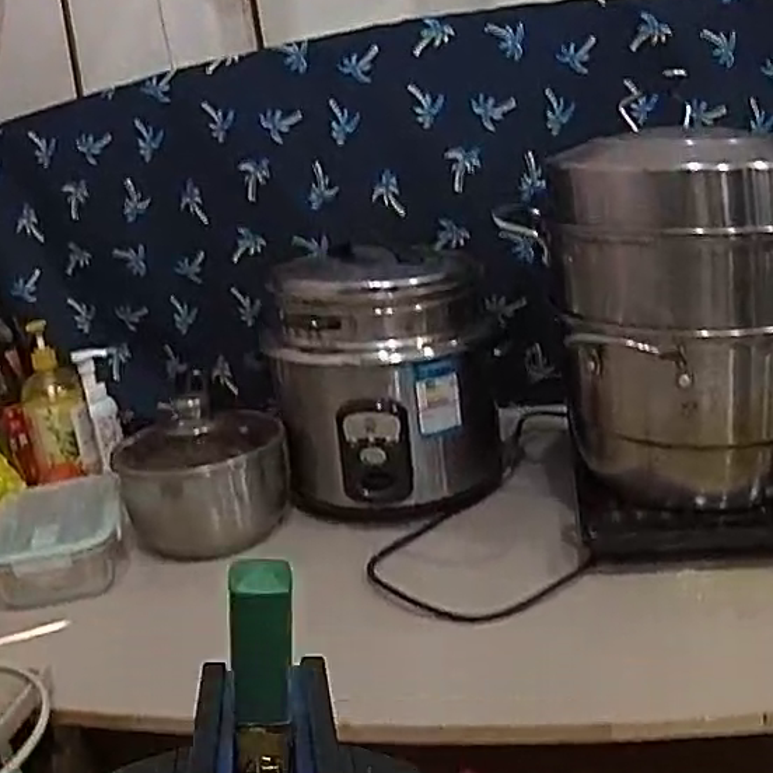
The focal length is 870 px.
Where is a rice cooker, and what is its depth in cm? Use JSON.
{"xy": [381, 342], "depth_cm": 83.6}
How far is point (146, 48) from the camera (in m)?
1.140
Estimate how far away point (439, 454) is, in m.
0.869
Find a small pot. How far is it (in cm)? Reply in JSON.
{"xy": [202, 481], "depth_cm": 86.9}
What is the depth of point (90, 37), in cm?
115.1
